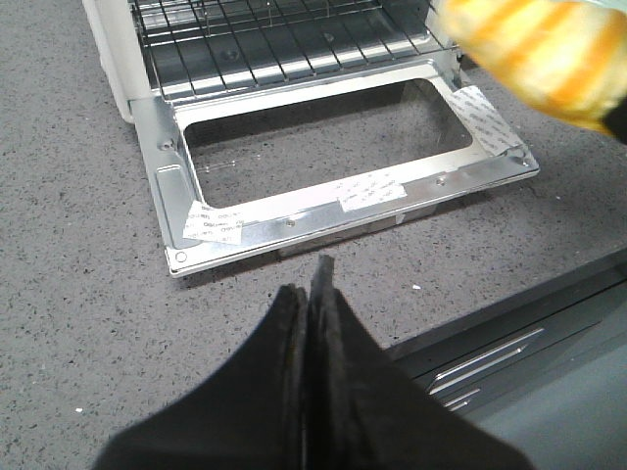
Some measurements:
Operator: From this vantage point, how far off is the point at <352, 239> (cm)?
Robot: 36.6 cm
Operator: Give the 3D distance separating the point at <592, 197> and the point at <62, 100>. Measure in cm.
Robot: 47.1 cm
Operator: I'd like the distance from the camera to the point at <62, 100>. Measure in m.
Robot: 0.442 m
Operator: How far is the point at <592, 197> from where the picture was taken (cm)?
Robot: 40.3 cm
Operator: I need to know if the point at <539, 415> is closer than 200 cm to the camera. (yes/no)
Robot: yes
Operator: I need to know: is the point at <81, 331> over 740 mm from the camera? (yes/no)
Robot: no
